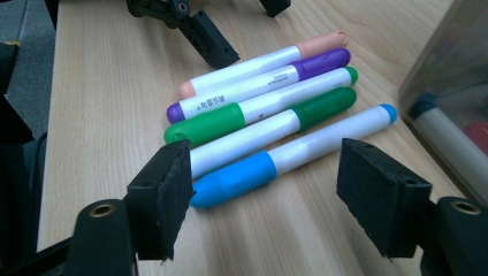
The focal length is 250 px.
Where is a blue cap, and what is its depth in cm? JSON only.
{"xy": [246, 175], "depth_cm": 12.8}
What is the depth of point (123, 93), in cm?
17.4
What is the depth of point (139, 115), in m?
0.17
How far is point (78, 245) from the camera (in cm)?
5.3
